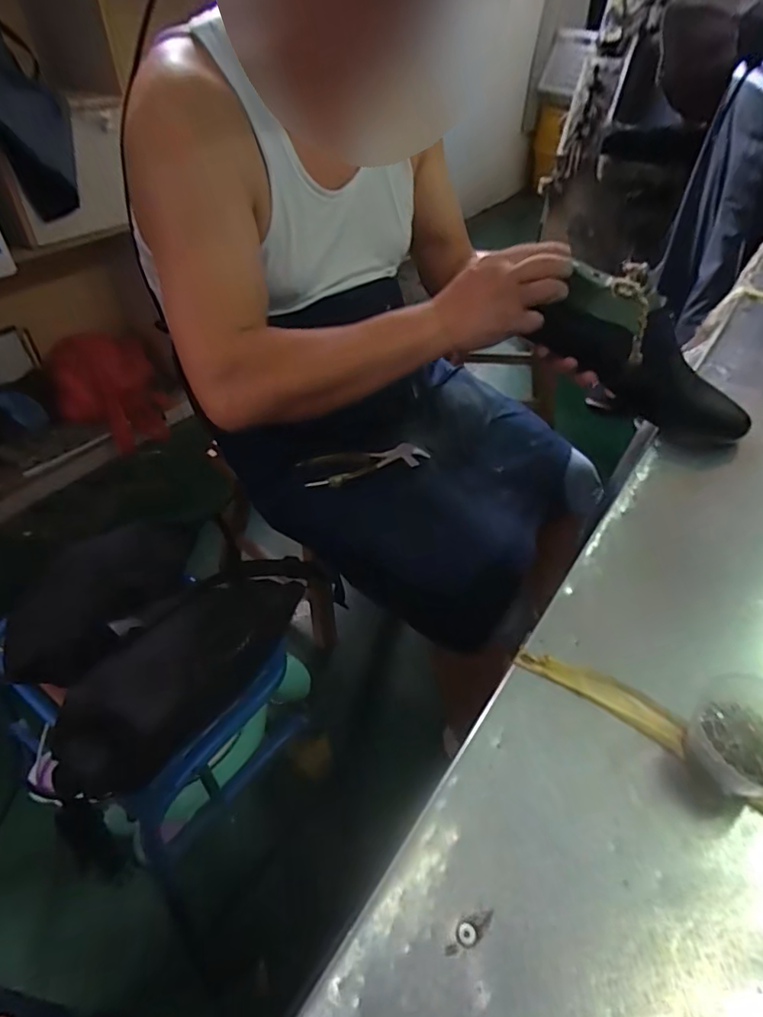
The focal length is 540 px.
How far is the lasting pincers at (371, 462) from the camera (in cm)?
72.8
